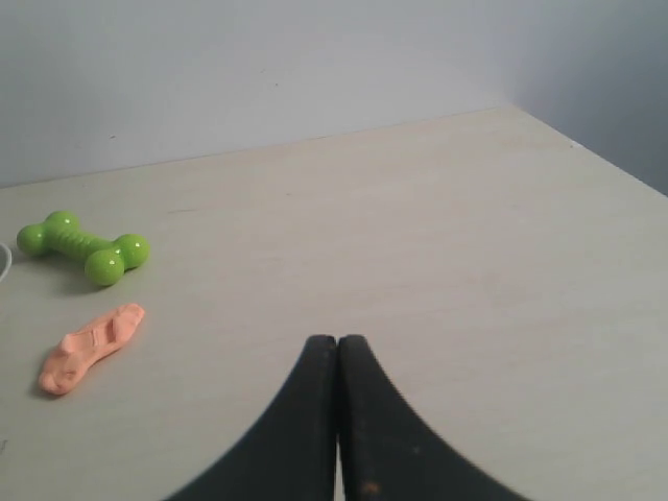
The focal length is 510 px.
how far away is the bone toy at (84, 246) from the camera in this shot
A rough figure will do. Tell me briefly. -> 470 millimetres or so.
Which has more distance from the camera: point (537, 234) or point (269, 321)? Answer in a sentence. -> I'd go with point (537, 234).
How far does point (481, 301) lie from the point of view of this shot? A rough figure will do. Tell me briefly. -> About 396 millimetres from the camera.
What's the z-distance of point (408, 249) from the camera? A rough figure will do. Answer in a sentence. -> I'd say 462 millimetres.
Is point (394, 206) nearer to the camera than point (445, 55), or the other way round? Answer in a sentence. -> Point (394, 206) is closer.
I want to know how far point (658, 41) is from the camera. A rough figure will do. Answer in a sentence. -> I'd say 714 millimetres.
